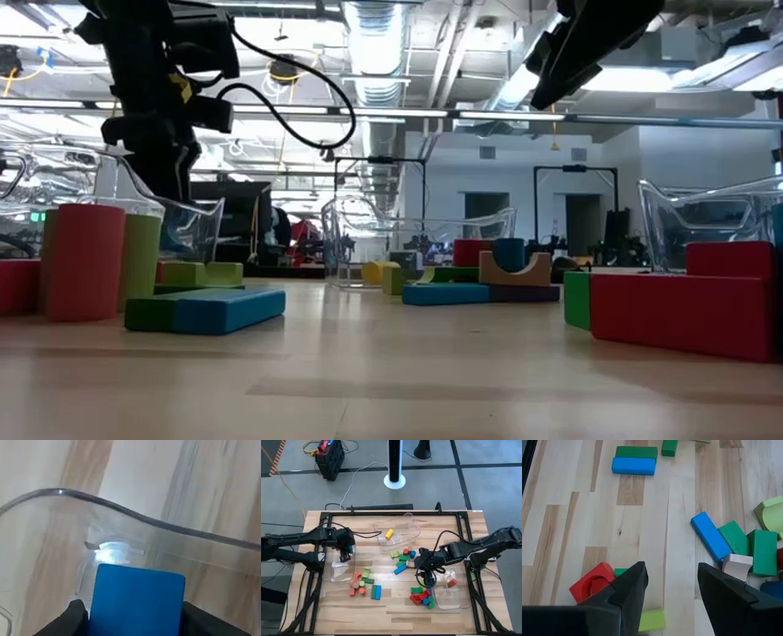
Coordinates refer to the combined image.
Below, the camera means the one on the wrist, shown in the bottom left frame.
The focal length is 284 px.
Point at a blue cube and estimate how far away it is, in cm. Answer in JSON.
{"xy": [136, 615], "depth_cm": 9.6}
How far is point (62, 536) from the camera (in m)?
0.202
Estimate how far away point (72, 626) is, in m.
0.082
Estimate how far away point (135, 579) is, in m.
0.098
